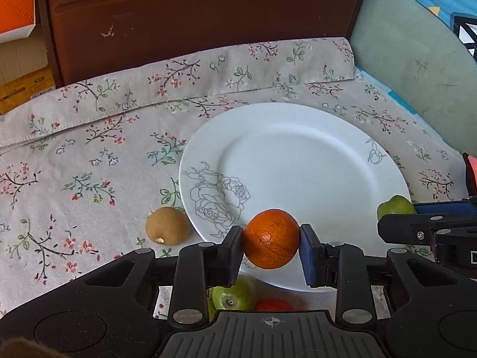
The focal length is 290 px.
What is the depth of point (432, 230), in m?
0.138
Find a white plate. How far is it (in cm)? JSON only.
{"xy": [312, 143], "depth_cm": 29.2}
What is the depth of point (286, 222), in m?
0.141
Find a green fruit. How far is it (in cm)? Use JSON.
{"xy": [232, 298], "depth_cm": 14.9}
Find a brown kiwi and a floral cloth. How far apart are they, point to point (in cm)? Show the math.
Brown kiwi: pixel (167, 227), depth: about 18.1 cm
Floral cloth: pixel (79, 143), depth: about 24.2 cm
Gap in the image plane: about 13.8 cm
Depth gap = 24.2 - 18.1 = 6.1 cm
Total distance = sqrt(gap in the image plane^2 + depth gap^2) = sqrt(13.8^2 + 6.1^2) = 15.1 cm
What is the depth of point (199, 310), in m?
0.063
